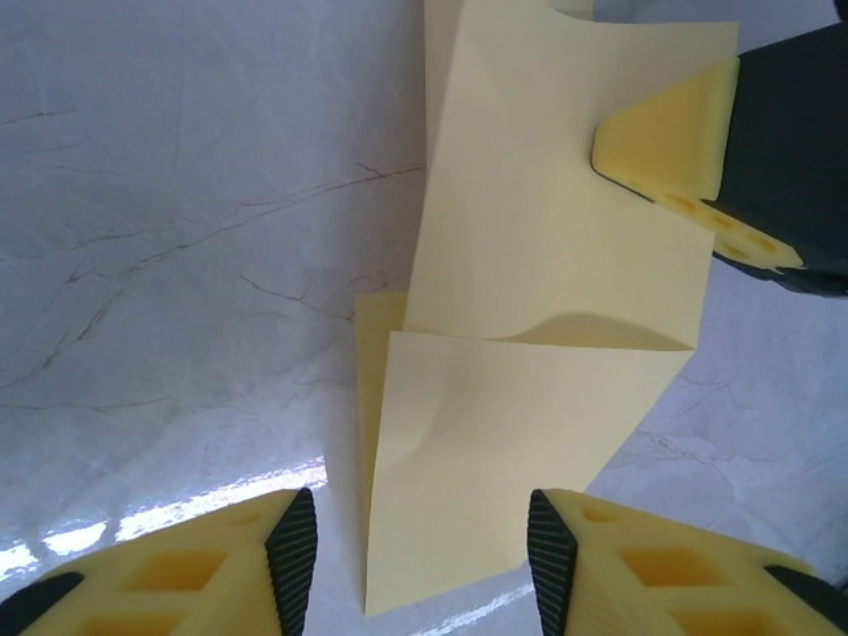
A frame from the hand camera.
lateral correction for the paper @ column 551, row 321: right
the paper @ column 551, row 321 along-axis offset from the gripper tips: 68 mm
